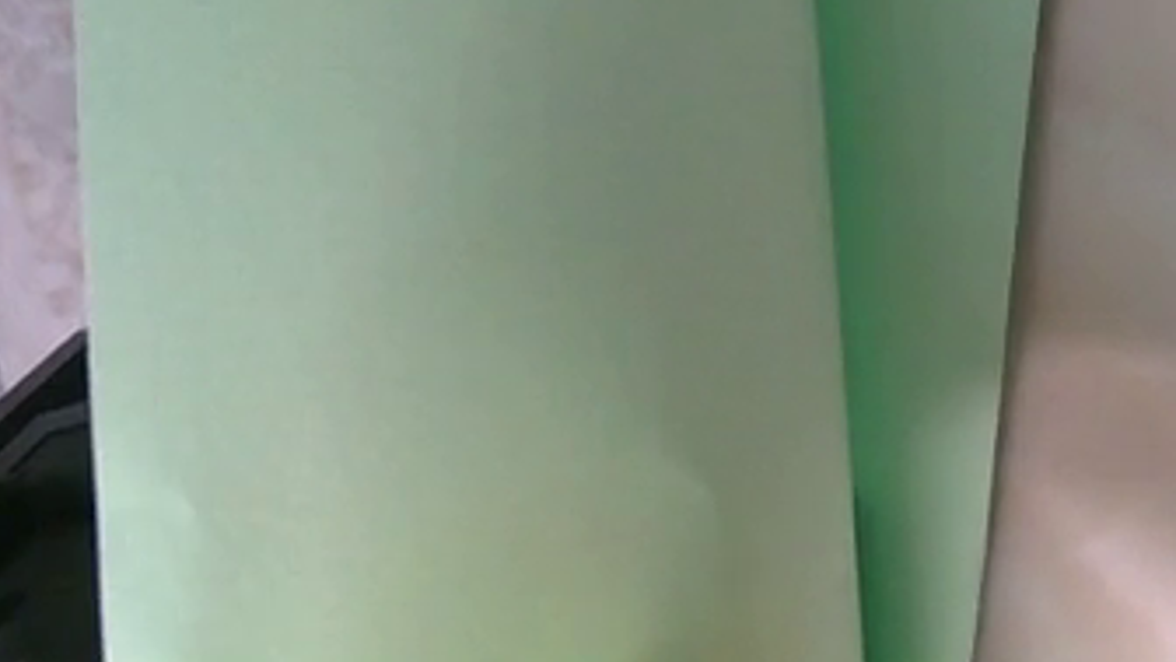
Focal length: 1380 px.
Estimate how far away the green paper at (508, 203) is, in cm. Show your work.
Real size ≈ 5.0 cm
Edge pixels: (89, 233), (822, 182)
Size in the image = √((822 - 89)² + (233 - 182)²) = 735 px
Distance = focal length × real size / size in the image = 1380 × 5.0 / 735 = 9.4 cm
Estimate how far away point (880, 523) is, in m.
0.126
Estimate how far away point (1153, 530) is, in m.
0.102
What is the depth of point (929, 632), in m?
0.124
